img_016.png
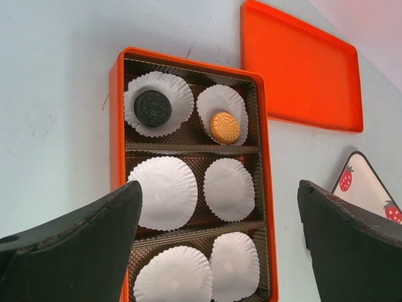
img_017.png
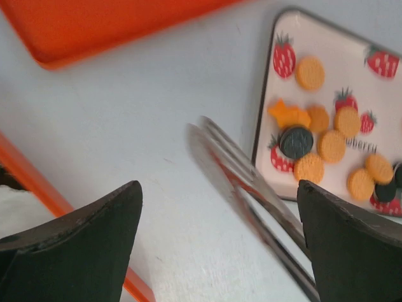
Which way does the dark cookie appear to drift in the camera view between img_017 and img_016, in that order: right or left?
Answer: left
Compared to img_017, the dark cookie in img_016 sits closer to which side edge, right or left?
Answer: left
